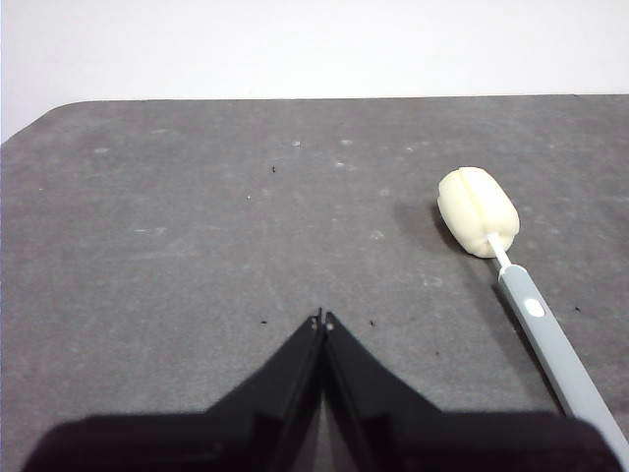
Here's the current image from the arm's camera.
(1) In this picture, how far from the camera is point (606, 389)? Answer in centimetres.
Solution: 25.7 centimetres
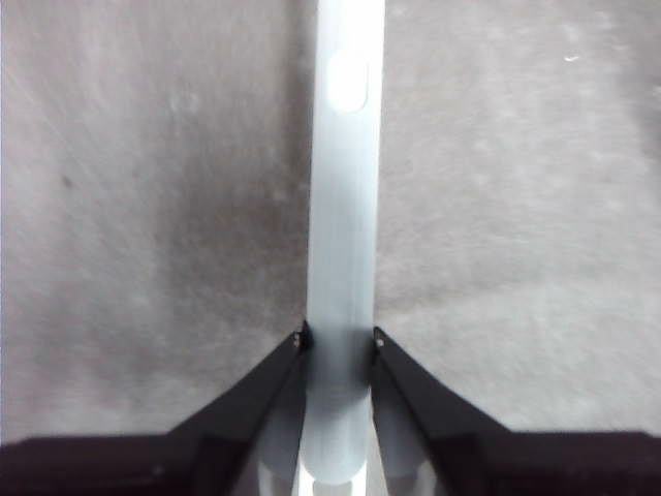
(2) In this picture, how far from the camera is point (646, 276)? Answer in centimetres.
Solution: 27.5 centimetres
